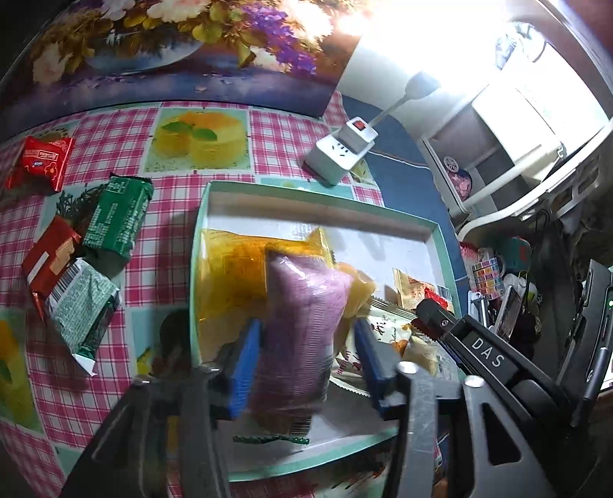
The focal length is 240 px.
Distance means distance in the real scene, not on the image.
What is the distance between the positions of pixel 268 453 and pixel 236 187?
21.9 centimetres

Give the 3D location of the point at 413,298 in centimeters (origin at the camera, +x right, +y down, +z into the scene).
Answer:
(10.6, 3.5, 21.4)

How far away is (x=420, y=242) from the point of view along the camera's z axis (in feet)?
0.980

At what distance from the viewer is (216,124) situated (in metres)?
0.231

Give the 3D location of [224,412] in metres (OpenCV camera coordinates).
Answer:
(-0.026, 0.047, 0.060)

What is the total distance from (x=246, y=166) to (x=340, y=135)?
11.9 centimetres

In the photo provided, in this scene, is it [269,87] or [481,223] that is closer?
[269,87]

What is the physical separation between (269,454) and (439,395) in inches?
5.81

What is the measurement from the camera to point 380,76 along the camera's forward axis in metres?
0.346

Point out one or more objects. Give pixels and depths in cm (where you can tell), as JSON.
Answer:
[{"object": "white power strip", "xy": [341, 153], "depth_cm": 24.9}, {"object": "red packet", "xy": [42, 161]}, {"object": "red-and-silver packet", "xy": [58, 264]}, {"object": "pink snack pack", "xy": [303, 330], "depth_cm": 11.7}, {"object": "green packet", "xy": [117, 218], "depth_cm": 13.5}, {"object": "teal-rimmed box", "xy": [322, 199], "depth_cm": 21.9}]

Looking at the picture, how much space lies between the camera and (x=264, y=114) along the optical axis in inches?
10.56

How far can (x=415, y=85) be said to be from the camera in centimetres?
19.8

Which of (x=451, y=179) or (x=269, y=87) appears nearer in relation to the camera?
(x=269, y=87)

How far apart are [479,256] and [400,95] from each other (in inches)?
15.32

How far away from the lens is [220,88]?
22.9 centimetres

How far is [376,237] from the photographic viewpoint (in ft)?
0.866

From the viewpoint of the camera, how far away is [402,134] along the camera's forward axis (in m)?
0.416
